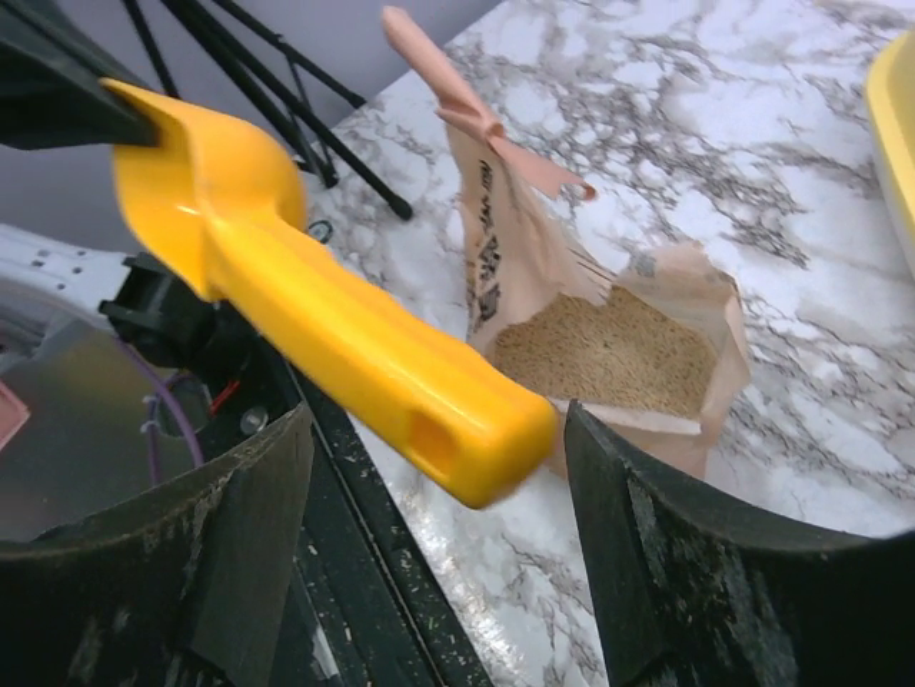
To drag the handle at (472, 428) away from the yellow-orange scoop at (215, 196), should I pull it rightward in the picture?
yes
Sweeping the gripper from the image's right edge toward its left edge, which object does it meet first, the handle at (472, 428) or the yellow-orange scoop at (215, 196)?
the handle
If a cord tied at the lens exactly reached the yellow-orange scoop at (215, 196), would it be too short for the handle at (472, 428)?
no
